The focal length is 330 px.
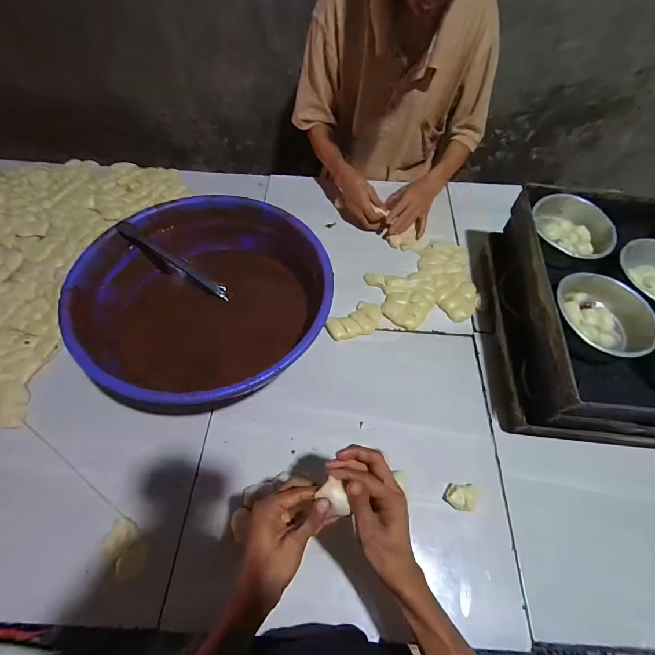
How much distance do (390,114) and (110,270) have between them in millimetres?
726

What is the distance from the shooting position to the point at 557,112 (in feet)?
3.86

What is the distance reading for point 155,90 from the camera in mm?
1079

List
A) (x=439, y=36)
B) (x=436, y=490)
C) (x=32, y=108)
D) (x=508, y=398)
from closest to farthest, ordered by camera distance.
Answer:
1. (x=436, y=490)
2. (x=508, y=398)
3. (x=439, y=36)
4. (x=32, y=108)

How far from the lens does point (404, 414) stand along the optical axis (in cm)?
58.6

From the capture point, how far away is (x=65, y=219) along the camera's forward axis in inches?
32.43

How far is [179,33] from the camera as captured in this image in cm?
102.1

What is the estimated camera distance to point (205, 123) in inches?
46.24

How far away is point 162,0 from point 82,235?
27.72 inches

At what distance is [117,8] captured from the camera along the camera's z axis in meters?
0.94

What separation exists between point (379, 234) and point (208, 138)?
2.543ft

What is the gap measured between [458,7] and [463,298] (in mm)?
587

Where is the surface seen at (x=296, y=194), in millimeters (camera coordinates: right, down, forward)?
(-82, -352, 918)

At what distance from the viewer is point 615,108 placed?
109.0 cm

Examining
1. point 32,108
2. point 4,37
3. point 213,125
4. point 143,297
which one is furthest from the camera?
point 213,125

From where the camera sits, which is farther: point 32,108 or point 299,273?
point 32,108

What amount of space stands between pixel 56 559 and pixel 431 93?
47.25 inches

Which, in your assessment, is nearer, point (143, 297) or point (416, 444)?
point (416, 444)

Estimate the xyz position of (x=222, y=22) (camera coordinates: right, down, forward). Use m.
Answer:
(-0.307, -0.889, 1.030)

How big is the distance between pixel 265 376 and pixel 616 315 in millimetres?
601

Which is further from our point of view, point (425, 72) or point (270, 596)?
point (425, 72)

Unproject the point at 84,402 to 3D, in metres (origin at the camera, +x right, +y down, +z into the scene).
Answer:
(-0.418, 0.132, 0.575)

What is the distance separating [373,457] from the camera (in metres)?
0.37
